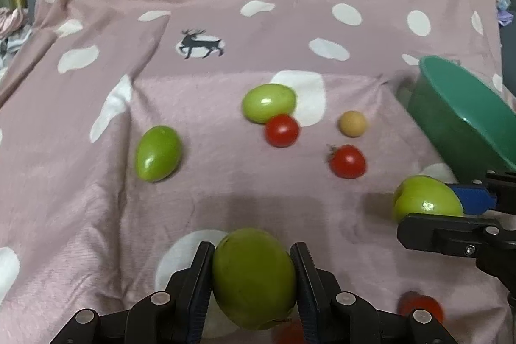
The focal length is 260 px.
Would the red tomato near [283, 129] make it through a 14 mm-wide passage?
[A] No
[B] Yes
[A]
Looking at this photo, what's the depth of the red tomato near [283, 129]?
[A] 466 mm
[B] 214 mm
[B]
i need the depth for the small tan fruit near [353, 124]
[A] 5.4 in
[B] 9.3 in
[B]
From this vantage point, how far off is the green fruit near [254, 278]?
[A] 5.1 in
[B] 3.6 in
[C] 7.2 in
[B]
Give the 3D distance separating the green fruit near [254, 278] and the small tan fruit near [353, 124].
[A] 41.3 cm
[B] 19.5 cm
[B]
